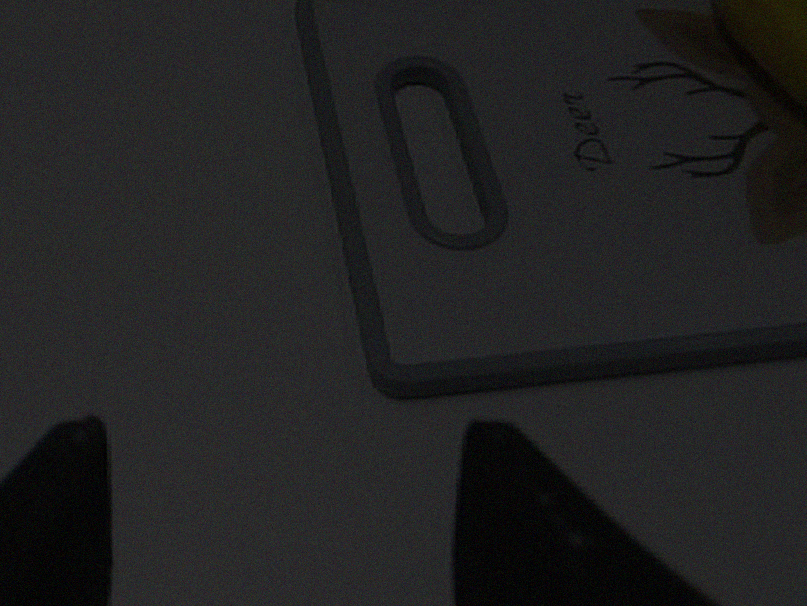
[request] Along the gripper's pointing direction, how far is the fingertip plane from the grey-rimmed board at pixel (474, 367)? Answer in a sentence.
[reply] Projected onto the approach axis, the distance from the fingertips to the grey-rimmed board at pixel (474, 367) comes to 0.237m.
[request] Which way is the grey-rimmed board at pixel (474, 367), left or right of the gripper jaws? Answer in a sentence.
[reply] Aligning the TCP with the grey-rimmed board at pixel (474, 367) requires a shift to the right.
